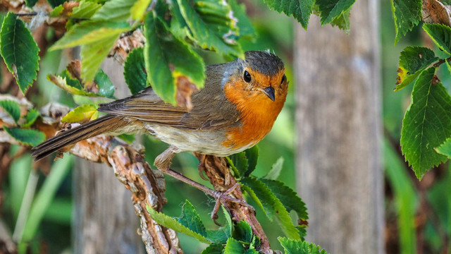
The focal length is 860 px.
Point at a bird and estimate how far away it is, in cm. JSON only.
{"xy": [207, 121], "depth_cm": 42.7}
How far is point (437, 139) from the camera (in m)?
0.31
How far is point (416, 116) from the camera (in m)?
0.31
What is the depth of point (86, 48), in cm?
28.3
